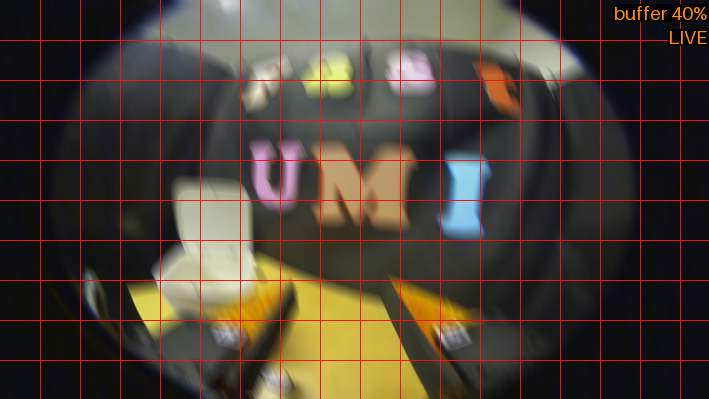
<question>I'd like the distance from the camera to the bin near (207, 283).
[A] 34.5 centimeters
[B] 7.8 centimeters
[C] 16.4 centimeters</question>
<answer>[A]</answer>
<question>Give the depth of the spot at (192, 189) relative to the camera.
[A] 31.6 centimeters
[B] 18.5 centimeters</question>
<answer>[A]</answer>
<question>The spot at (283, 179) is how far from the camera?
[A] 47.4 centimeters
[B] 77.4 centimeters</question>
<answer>[B]</answer>
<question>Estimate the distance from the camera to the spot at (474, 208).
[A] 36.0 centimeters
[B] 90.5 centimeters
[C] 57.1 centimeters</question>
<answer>[C]</answer>
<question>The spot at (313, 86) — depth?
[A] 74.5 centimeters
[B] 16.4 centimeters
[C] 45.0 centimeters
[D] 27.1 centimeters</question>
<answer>[A]</answer>
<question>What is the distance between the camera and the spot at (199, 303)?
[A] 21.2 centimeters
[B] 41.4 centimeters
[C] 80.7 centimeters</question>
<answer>[A]</answer>
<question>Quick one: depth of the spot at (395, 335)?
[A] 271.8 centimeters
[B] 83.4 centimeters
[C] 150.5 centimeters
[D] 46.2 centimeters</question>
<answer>[D]</answer>
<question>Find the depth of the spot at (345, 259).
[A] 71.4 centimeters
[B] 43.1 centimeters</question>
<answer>[A]</answer>
